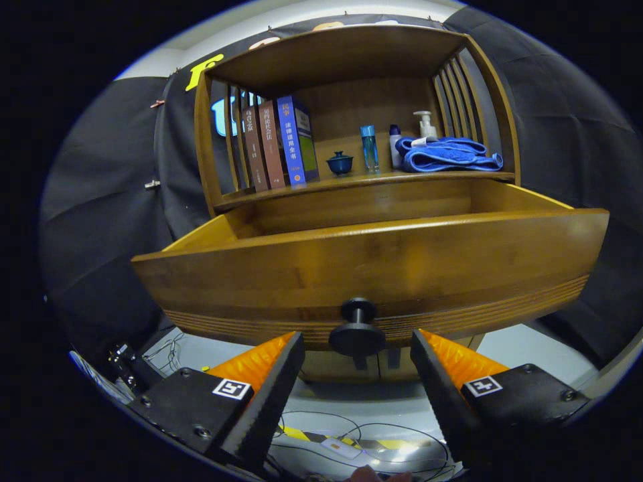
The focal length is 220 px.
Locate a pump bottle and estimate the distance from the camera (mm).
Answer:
(423, 126), 457 mm

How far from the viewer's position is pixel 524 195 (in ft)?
0.610

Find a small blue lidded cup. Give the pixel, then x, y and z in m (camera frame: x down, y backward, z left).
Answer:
(339, 163), at (-0.227, -0.523, -0.040)

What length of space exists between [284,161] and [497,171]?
467 millimetres

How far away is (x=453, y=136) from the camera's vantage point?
0.468 metres

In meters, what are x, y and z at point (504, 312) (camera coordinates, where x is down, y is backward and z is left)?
(0.072, -0.132, -0.156)

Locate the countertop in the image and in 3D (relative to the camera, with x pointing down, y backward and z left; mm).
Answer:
[366, 181], at (-103, -310, -64)

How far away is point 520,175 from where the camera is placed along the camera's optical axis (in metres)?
0.232

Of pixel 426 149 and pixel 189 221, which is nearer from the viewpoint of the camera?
pixel 426 149

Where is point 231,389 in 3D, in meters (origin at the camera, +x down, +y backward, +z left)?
(0.070, -0.065, 0.042)

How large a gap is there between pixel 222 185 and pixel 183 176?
304 millimetres

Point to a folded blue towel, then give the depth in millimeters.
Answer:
(450, 155), 292 millimeters

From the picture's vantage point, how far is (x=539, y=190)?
1.702ft

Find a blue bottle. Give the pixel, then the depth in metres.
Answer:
[369,148], 0.510 metres

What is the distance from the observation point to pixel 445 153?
29.6 cm

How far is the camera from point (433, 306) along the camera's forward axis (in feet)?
0.478

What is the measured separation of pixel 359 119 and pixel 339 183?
0.403 metres

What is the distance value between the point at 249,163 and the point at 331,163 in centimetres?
20.8

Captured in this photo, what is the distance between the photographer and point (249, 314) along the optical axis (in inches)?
7.24

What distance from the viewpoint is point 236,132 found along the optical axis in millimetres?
468

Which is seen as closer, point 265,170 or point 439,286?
point 439,286

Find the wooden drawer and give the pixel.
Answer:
(373, 264)
